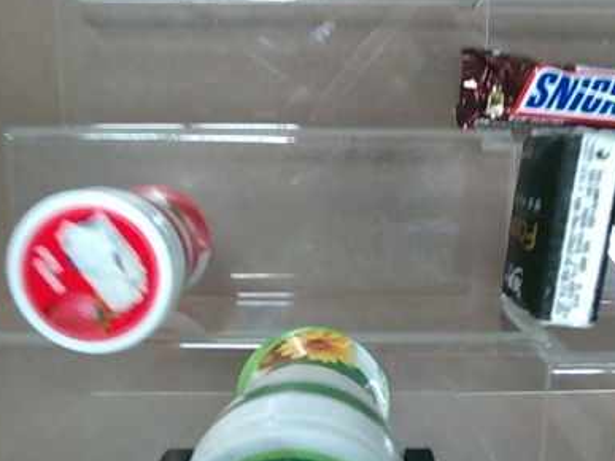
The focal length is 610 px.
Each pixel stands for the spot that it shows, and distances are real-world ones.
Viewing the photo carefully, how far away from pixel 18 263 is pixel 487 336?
0.563ft

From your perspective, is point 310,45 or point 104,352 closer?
point 104,352

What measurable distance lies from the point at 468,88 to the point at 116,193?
0.675 feet

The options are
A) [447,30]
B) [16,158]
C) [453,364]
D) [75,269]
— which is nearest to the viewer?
[75,269]

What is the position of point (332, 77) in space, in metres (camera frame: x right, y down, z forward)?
(0.016, -0.090, 0.364)

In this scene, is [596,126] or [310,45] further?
[310,45]

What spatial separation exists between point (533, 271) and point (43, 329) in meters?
0.18

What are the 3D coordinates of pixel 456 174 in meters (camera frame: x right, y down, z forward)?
(0.090, -0.034, 0.365)

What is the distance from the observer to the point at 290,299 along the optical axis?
0.37m

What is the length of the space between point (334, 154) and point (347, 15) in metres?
0.08

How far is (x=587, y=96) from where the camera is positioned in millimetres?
316

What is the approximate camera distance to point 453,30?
0.36m

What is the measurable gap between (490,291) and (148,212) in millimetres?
235

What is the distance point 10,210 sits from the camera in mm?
376

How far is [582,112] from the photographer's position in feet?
1.04

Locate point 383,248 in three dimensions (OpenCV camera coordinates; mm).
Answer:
(47, 11, 371)

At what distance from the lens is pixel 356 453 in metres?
0.12

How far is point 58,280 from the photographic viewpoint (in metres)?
0.20

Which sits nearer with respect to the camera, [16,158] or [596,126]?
[16,158]

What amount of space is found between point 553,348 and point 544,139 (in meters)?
0.09

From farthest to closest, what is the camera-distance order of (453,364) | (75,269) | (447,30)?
(447,30) → (453,364) → (75,269)

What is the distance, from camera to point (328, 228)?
1.217 ft

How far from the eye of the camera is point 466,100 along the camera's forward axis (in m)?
0.34
